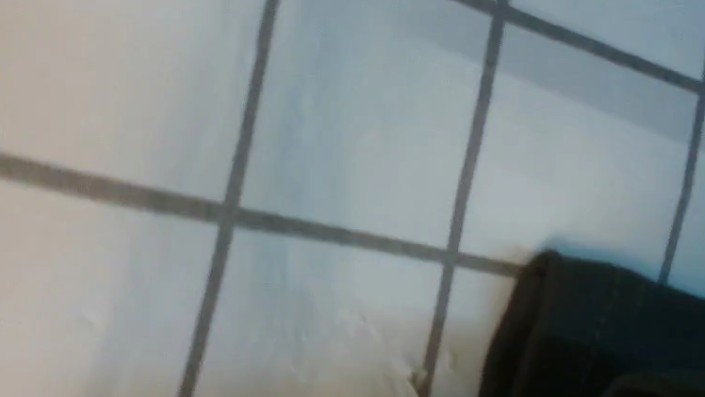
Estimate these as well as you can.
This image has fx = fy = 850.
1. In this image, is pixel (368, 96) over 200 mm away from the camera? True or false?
False.
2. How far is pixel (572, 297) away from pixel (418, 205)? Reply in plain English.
Between pixel (572, 297) and pixel (418, 205), the distance is 30 mm.
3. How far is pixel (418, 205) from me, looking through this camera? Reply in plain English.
Pixel (418, 205) appears at a camera distance of 128 mm.
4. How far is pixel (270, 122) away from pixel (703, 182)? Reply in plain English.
The vector from pixel (270, 122) to pixel (703, 182) has a length of 89 mm.
